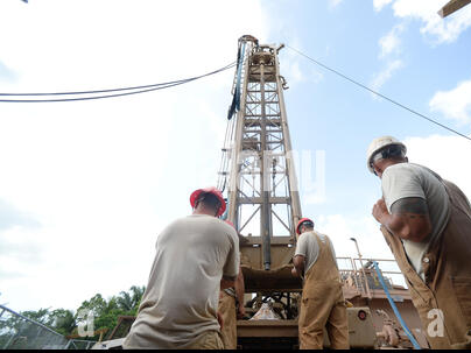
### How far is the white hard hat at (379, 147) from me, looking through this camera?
1.75m

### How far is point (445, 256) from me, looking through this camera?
1.31m

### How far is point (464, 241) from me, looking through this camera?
1.30m

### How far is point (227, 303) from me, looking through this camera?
2.45m

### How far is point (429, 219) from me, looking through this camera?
1.38m

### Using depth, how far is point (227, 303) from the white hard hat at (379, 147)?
1.88m

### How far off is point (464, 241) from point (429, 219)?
0.18m

